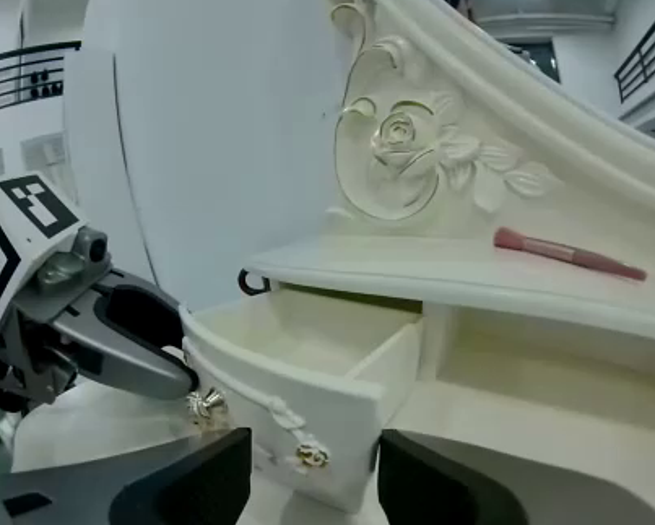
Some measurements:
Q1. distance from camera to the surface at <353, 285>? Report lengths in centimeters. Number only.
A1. 14.4

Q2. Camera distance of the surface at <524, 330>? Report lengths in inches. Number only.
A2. 7.1

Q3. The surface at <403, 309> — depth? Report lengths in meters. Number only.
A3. 0.154

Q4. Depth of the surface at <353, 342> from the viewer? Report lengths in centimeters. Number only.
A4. 15.1

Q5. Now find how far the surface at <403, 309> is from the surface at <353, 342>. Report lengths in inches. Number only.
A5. 1.5

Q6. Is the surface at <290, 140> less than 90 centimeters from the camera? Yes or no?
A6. yes

